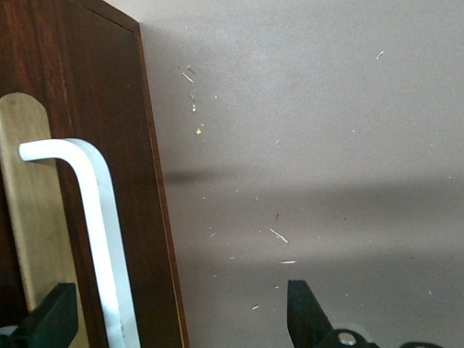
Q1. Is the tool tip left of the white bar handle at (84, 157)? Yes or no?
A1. No

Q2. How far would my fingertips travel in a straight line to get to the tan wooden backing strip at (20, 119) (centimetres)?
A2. Approximately 10.4 centimetres.

